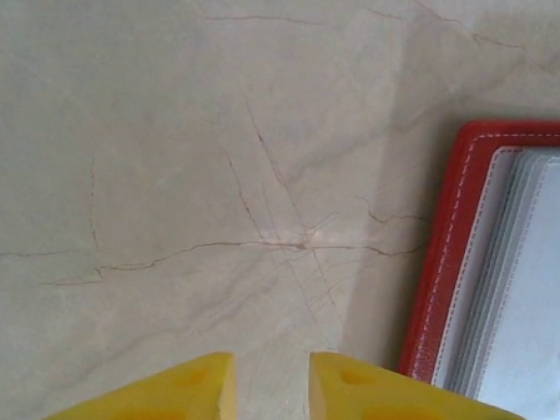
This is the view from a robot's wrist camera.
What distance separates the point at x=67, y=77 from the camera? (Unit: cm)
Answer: About 8.8 cm.
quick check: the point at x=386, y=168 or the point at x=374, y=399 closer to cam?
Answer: The point at x=374, y=399.
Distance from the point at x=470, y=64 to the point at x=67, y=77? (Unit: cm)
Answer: About 8.8 cm.
